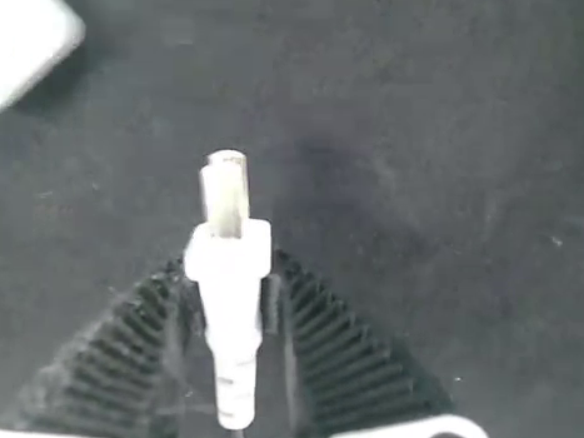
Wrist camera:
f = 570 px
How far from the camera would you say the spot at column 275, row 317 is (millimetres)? Approximately 119 mm.
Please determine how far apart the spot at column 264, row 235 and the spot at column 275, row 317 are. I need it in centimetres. That's roughly 2 cm.
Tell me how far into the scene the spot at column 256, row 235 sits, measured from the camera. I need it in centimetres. It's roughly 11 cm from the lens.
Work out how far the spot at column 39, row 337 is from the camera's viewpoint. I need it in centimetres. 14 cm.
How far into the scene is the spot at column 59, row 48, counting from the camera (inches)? Close to 5 in.
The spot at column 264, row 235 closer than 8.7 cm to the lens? no
